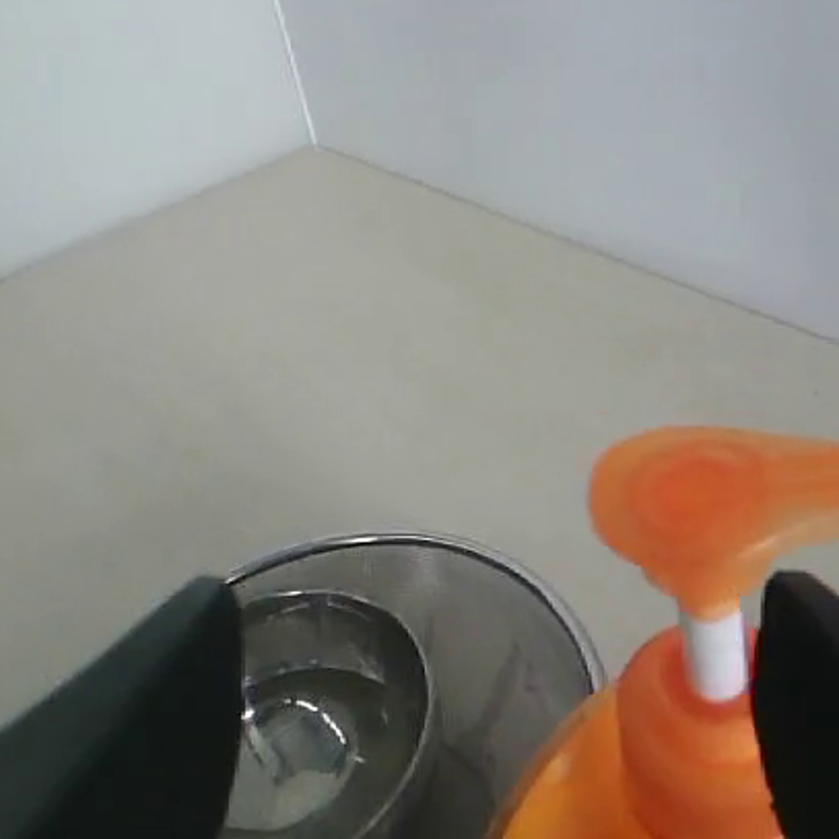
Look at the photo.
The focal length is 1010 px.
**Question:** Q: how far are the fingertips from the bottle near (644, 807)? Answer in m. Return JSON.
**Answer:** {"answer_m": 0.078}

